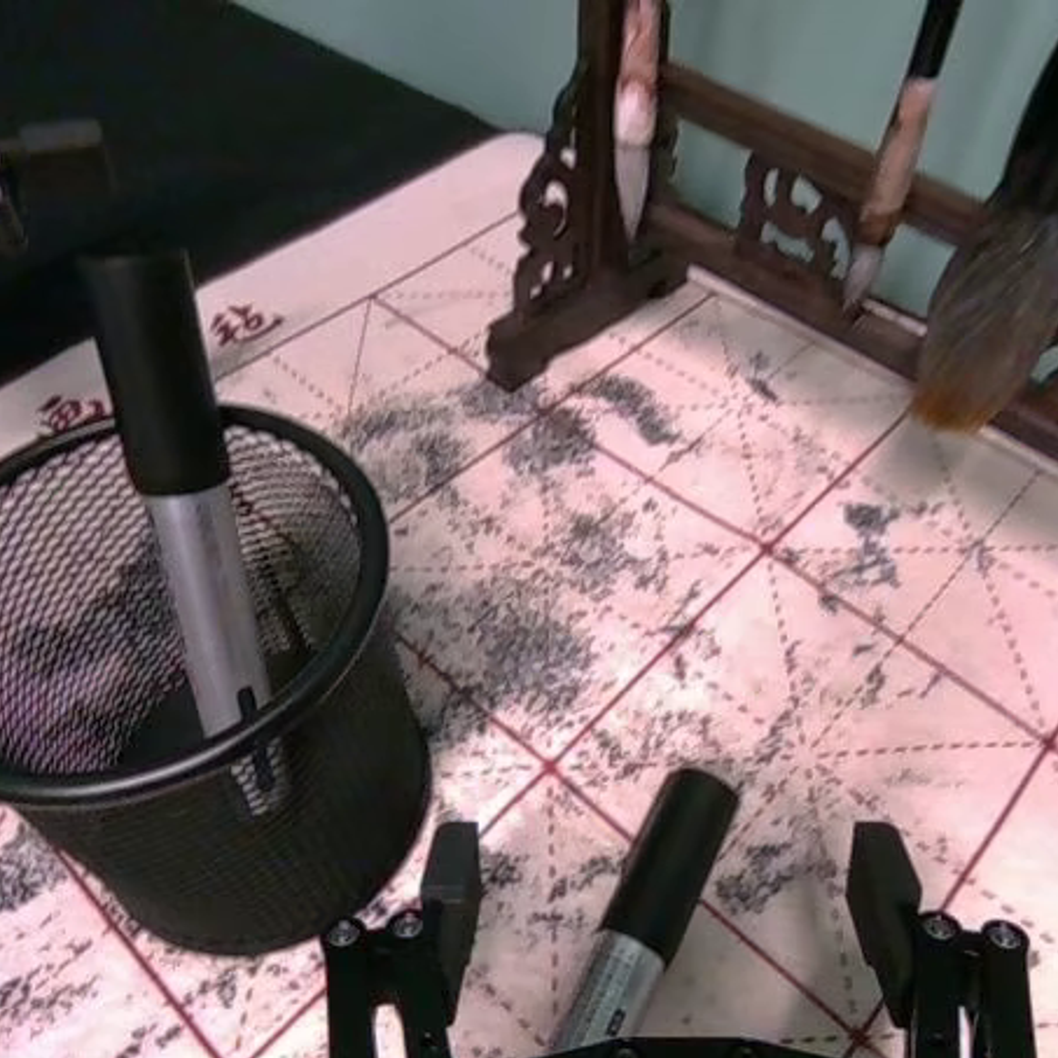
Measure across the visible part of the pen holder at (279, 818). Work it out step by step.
Real span: about 11.6 cm
Edges: (98, 424), (192, 946)
Span in the image = sqrt((192 - 98)^2 + (946 - 424)^2) = 530 px
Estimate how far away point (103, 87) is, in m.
0.467
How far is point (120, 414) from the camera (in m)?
0.171
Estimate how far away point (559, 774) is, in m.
0.243
